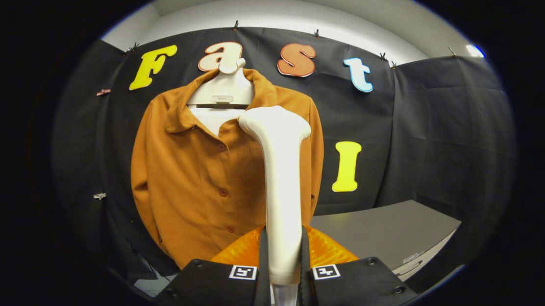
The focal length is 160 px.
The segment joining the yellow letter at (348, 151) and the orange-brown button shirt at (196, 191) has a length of 73.1 cm.
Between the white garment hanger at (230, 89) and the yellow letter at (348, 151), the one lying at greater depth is the yellow letter.
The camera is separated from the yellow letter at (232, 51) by 60.9 cm.
